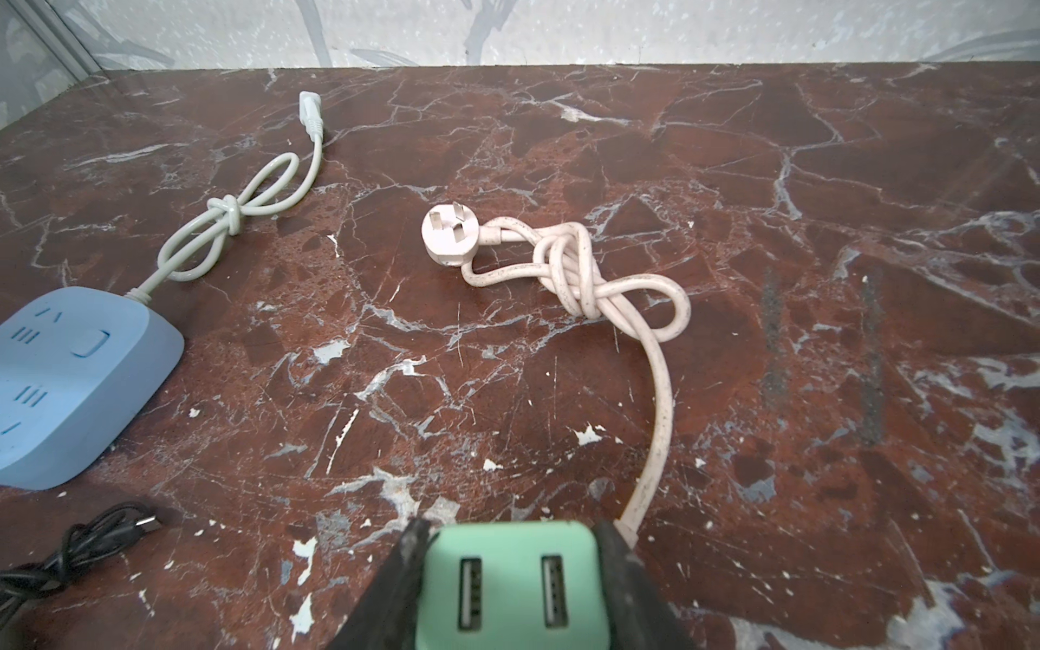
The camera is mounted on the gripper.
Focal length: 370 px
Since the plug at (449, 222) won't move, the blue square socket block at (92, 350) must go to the right in the image to meet it.
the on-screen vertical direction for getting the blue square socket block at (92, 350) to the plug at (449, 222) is up
